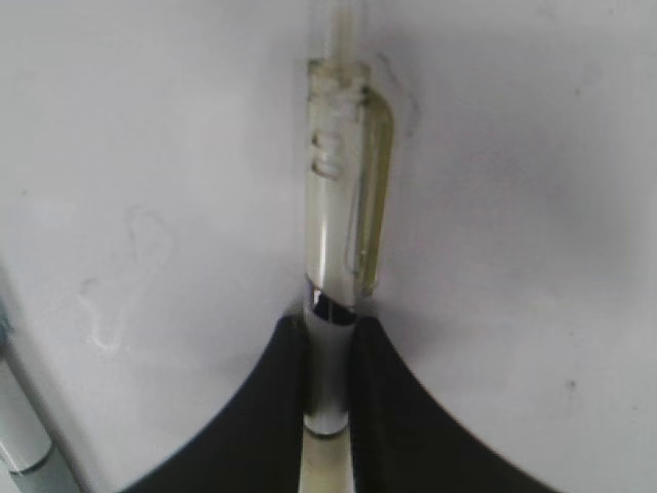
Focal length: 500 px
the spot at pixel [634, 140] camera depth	0.096 metres
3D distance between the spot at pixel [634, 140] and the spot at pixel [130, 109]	0.095 metres
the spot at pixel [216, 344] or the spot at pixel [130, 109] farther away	the spot at pixel [216, 344]
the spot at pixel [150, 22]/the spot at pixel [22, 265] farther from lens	the spot at pixel [22, 265]
